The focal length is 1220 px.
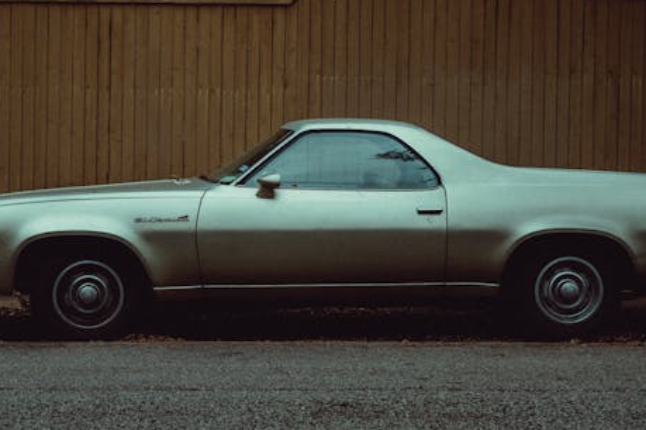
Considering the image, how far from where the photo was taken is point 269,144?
8613 millimetres

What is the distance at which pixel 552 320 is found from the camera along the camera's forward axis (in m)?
8.25

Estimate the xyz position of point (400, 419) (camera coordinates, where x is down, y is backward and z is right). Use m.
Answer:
(0.98, -5.82, 0.37)

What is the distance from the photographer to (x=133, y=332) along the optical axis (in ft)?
28.2

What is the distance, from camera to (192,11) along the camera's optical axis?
11109 millimetres

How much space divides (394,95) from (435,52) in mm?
537

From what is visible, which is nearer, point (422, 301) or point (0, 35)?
point (422, 301)

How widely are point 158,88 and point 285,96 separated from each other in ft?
3.77

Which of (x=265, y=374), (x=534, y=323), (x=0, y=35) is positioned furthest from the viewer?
(x=0, y=35)

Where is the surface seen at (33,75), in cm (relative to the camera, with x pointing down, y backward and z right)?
(-126, -1111, -263)

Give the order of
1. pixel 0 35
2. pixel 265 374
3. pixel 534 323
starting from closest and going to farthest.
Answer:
1. pixel 265 374
2. pixel 534 323
3. pixel 0 35

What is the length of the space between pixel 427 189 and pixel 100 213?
2213 mm

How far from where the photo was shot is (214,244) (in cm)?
821

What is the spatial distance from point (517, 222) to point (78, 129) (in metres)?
4.62

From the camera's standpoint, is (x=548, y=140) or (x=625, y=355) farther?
(x=548, y=140)

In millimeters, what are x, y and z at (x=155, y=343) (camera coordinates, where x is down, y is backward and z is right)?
(864, -8253, -1129)

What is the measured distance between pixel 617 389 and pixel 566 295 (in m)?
1.83

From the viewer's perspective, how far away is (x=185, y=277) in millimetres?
8231

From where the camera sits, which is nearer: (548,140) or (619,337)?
(619,337)

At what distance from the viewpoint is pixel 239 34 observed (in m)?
11.1

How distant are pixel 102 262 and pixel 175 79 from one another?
326cm

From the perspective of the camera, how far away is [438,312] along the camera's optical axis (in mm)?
9981

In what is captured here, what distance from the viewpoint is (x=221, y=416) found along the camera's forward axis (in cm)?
588
